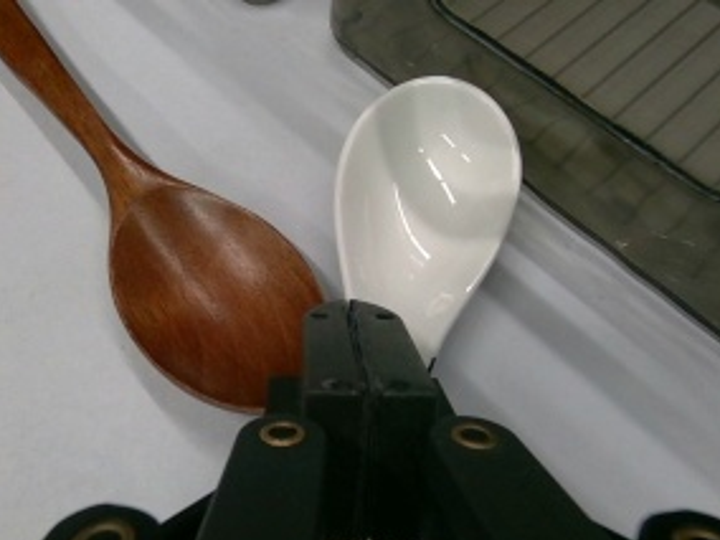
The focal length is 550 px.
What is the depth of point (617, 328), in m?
0.13
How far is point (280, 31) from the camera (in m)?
0.17
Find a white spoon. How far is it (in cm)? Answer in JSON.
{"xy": [432, 166], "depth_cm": 13.5}
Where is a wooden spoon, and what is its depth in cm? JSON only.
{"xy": [214, 285], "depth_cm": 10.1}
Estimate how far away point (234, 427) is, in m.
0.12
